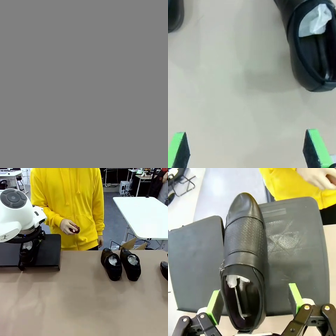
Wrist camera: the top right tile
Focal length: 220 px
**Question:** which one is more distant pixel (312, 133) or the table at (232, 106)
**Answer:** table at (232, 106)

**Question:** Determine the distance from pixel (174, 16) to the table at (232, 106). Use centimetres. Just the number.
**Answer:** 17.5

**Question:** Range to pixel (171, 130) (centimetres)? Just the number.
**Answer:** 37.2

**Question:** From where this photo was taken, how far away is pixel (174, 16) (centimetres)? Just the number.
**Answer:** 29.1

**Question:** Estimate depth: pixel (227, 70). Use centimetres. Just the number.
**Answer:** 35.9

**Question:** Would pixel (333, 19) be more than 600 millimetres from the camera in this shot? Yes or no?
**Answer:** No.

